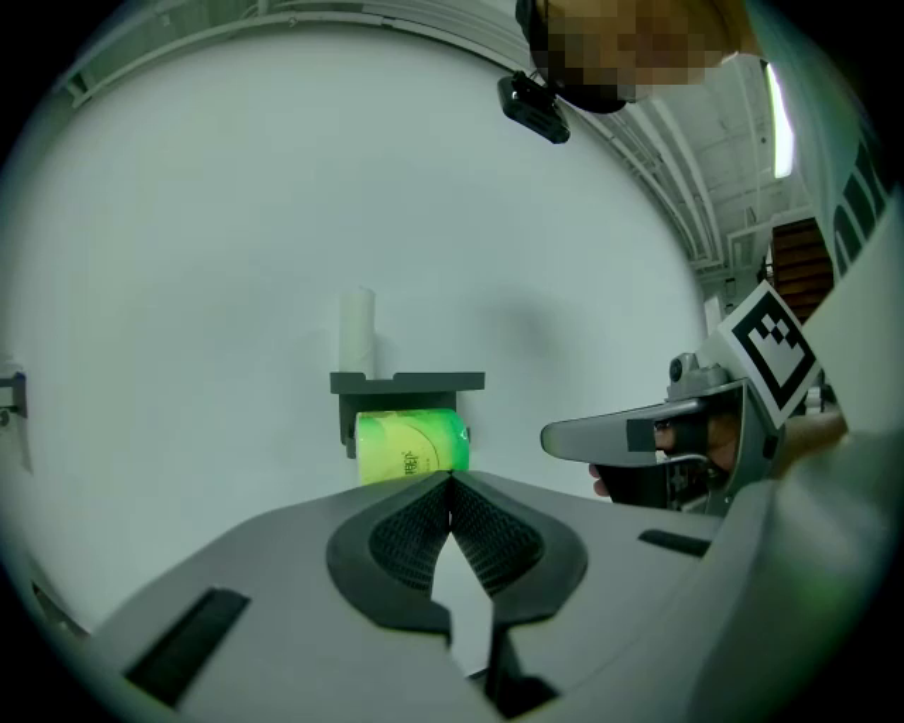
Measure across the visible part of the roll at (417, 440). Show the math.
Actual size ~ 10.7 cm
Opposite edges: (356, 449), (467, 433)
Size in the image = sqrt((467 - 356)**2 + (449 - 433)**2) = 112 px
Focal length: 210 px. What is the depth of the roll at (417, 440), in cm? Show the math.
Distance = focal length * actual size / size in the image = 210 * 10.7 / 112 = 20.1 cm
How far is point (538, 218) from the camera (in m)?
0.44
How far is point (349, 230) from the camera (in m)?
0.28
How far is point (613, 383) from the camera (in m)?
0.51
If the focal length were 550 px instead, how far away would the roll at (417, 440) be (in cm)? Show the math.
Distance = focal length * actual size / size in the image = 550 * 10.7 / 112 = 52.5 cm
